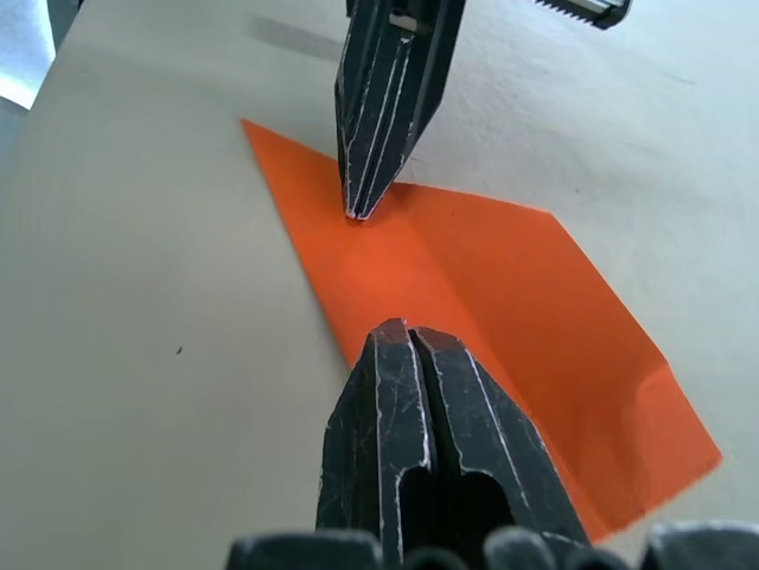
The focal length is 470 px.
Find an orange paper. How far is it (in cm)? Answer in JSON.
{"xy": [489, 272], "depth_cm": 14.1}
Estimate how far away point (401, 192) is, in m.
0.15
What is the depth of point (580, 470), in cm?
11.4
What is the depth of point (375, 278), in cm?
12.7
